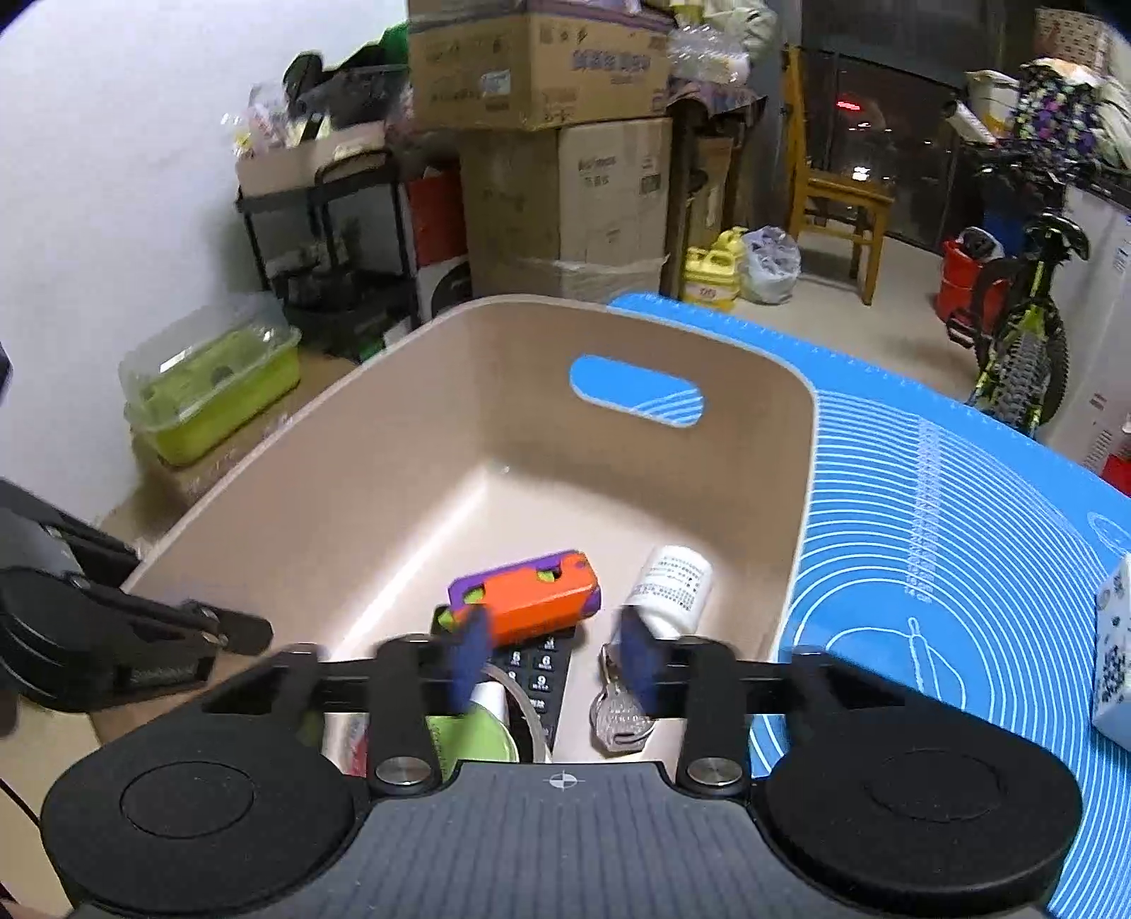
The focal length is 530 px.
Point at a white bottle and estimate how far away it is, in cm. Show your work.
Position in the image: (673, 585)
Endpoints: (639, 575), (702, 607)
Size in the image = √((702 − 639)² + (607 − 575)²) = 71 px
Real size ≈ 3.5 cm
Depth = focal length × real size ÷ size in the image = 530 × 3.5 ÷ 71 = 26.1 cm
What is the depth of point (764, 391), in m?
0.25
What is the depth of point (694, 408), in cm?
40.5
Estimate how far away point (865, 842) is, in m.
0.04
